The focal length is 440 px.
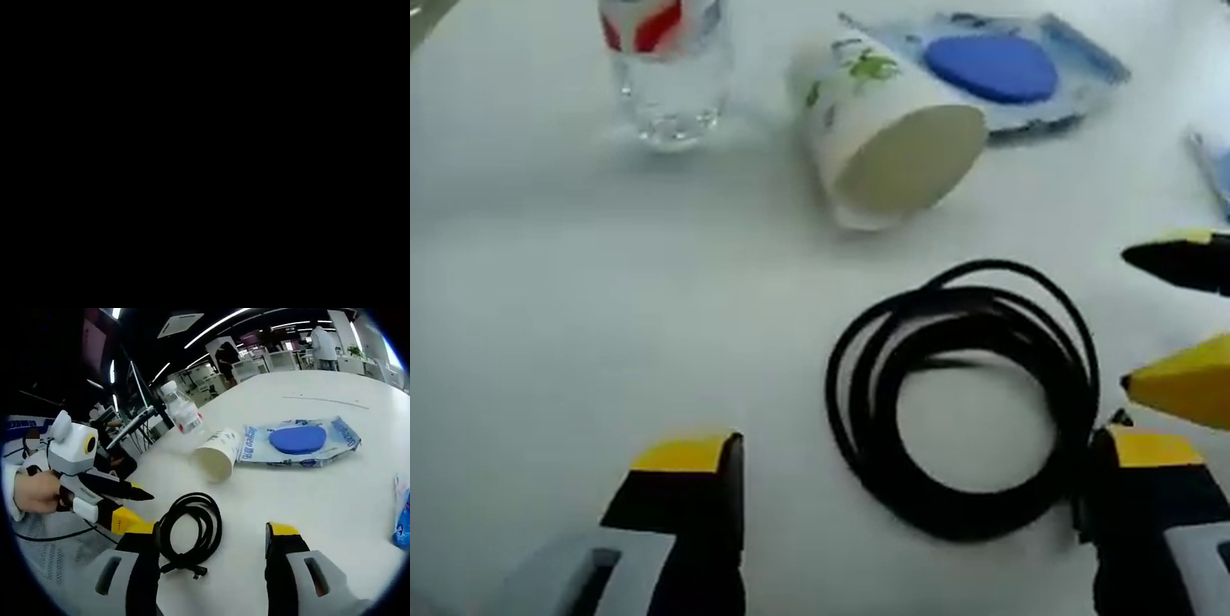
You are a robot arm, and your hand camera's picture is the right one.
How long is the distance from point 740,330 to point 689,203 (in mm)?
67

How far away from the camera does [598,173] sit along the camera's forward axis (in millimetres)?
197

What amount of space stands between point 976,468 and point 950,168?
0.129 meters

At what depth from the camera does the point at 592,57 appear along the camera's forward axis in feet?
0.759

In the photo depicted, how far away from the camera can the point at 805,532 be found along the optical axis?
147mm

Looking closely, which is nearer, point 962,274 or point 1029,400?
point 1029,400

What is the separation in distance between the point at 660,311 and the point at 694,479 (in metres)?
0.097

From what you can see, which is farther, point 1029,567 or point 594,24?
point 594,24

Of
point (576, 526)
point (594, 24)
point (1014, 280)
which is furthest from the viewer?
point (594, 24)

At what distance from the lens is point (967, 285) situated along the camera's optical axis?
189 millimetres

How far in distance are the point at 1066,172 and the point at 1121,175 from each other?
0.052 metres

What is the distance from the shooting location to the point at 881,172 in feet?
0.553

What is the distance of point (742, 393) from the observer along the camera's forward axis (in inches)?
6.50

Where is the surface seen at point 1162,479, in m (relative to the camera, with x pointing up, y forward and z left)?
(-0.040, 0.067, -0.070)

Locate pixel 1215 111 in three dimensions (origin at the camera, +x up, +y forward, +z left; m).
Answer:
(0.208, 0.296, -0.433)

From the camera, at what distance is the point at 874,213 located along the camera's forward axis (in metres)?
0.190

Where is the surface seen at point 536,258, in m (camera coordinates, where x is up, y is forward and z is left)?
(0.018, 0.177, 0.138)

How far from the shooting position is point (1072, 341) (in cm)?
18.2

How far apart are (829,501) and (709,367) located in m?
0.067

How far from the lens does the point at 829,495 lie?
6.00 inches

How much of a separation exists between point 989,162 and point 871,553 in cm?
20.5

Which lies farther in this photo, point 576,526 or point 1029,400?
point 1029,400

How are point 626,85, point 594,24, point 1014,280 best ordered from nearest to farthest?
point 626,85 < point 1014,280 < point 594,24
